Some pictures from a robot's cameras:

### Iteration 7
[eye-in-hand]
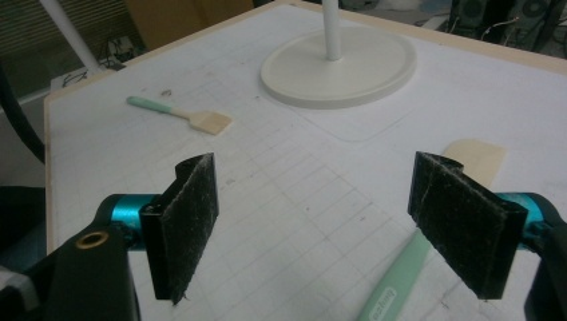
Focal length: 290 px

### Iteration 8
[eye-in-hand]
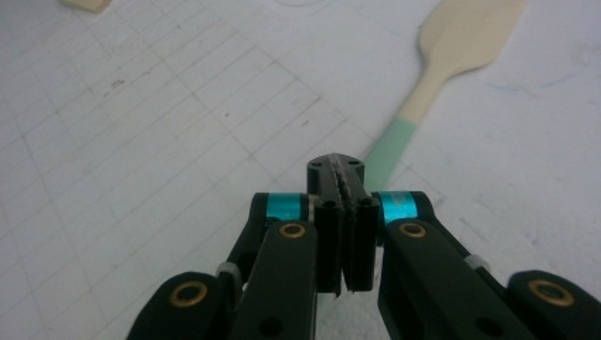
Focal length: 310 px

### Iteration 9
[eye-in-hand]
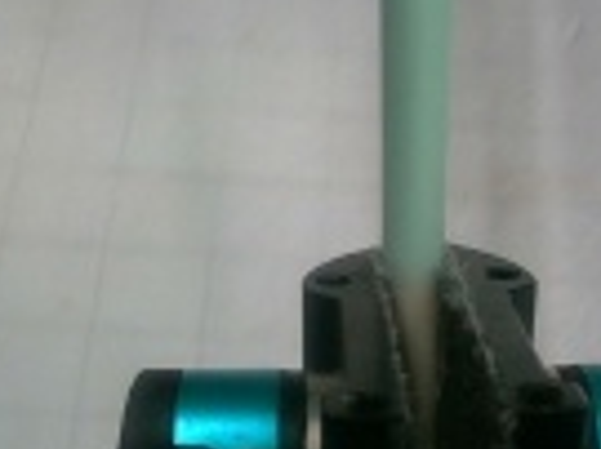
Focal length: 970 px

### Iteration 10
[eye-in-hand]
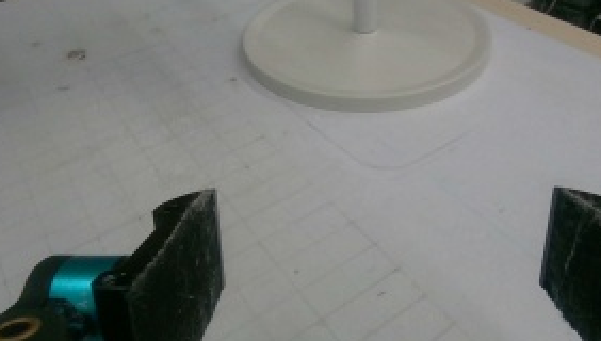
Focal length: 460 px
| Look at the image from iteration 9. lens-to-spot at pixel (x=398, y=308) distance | 3.8 inches |
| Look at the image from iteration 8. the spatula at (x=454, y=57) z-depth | 6.3 inches |
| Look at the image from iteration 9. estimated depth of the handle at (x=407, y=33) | 3.6 inches |
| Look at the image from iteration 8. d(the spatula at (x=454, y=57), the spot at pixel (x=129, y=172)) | 7.2 inches |
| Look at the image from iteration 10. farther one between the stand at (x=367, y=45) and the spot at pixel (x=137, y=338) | the stand at (x=367, y=45) |
